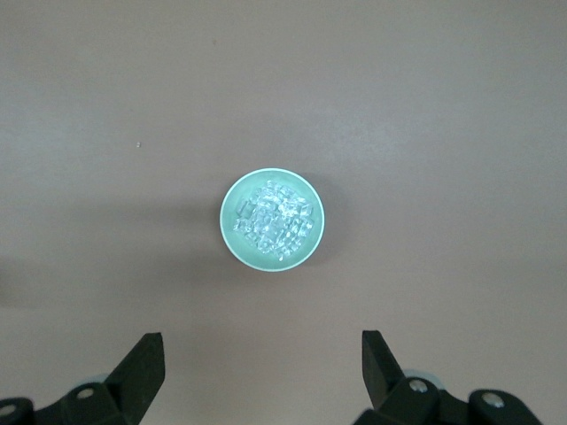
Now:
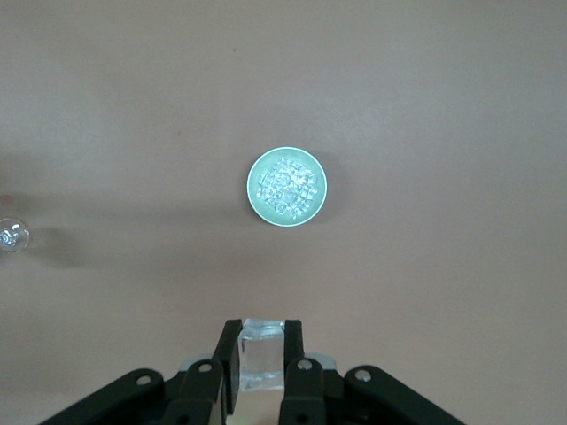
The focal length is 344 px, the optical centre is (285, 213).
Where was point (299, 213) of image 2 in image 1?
[288, 253]
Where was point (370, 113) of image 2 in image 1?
[384, 130]
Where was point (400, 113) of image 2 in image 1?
[421, 131]
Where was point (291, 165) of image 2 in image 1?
[280, 191]
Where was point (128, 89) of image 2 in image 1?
[77, 86]
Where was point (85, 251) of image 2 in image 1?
[15, 287]
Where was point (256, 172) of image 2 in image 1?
[234, 197]
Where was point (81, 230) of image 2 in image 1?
[10, 260]
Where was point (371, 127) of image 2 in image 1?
[384, 148]
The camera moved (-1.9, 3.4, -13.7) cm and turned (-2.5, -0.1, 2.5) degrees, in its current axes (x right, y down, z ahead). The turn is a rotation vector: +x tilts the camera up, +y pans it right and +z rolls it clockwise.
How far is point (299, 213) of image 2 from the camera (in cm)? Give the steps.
In image 1: (288, 253)
Lens distortion: small
Corrected for the turn = (288, 253) rotated by (2.5, 0.1, -2.5) degrees = (290, 238)
Parallax in y = 238 − 213 = 25 px
Pixels from centre = 238 − 213 = 25 px
Depth = (focal length × move down − pixels from centre × move ahead) ÷ parallax = (344 × 3.4 − 25 × (-13.7)) ÷ 25 = (1169.6 − (-342.5)) ÷ 25 = 1512.1 ÷ 25 = 60.5 cm
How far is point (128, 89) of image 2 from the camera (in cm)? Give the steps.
In image 1: (77, 86)
Lens distortion: small
Corrected for the turn = (77, 86) rotated by (2.5, 0.1, -2.5) degrees = (69, 78)
Parallax in x = 69 − 128 = -59 px
Pixels from centre = 69 − 285 = -216 px
Depth = (focal length × move right − pixels from centre × move ahead) ÷ parallax = (344 × (-1.9) − (-216) × (-13.7)) ÷ (-59) = (-653.6 − 2959.2) ÷ (-59) = -3612.8 ÷ (-59) = 61.2 cm
